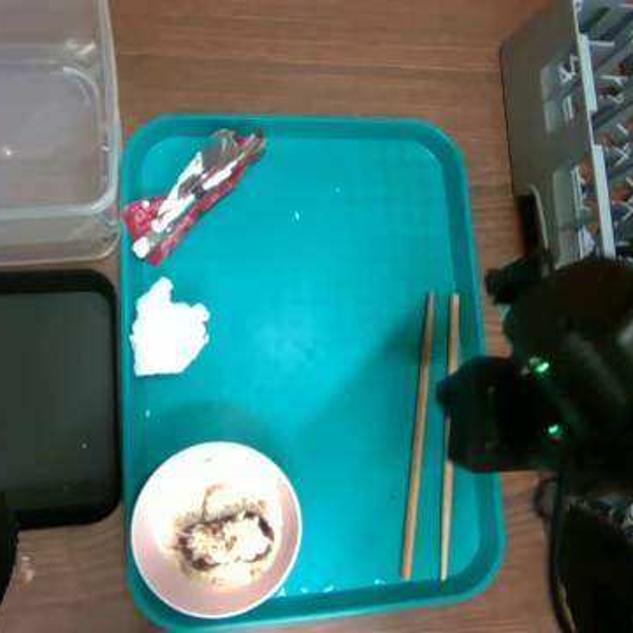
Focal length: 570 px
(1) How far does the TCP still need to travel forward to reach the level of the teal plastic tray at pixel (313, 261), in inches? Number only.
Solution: 15.6
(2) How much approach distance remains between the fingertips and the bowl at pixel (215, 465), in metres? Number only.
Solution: 0.267
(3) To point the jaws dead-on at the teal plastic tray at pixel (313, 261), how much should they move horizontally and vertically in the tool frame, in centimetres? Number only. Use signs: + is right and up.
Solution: [+2.0, -10.2]
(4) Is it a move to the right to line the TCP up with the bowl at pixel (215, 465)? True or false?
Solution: False.
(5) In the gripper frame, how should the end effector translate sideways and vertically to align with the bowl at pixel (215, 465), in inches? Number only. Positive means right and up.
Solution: [-2.2, -8.5]
